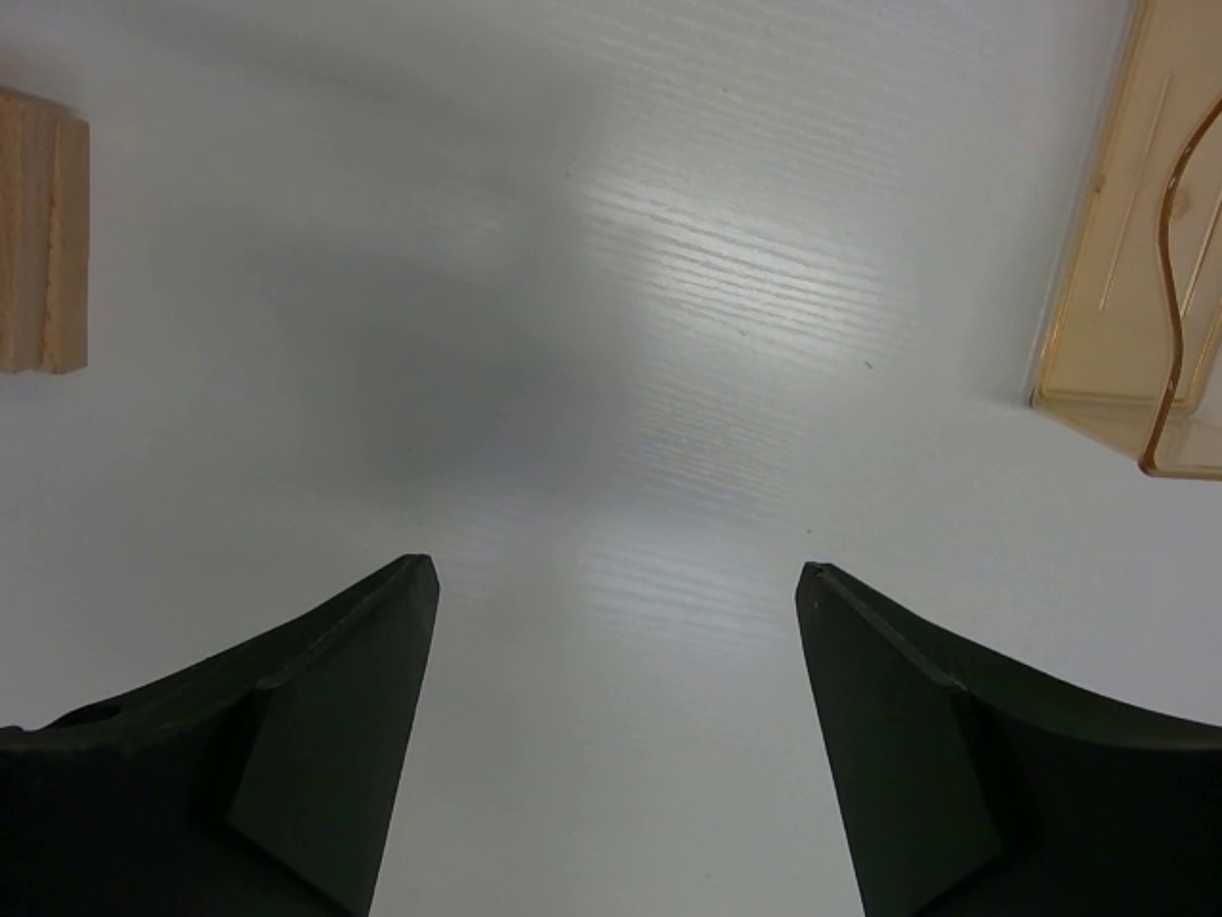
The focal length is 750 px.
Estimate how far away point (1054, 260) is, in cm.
26.0
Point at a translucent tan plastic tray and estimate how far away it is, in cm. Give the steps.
Pixel: (1144, 249)
Endpoints: (1126, 46), (1126, 455)
Span in the image = 455 - 46 = 409 px
Physical span ~ 13.6 cm
Depth = focal length * physical span / span in the image = 750 * 13.6 / 409 = 24.9 cm
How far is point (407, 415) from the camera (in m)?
0.255
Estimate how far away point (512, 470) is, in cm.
26.5
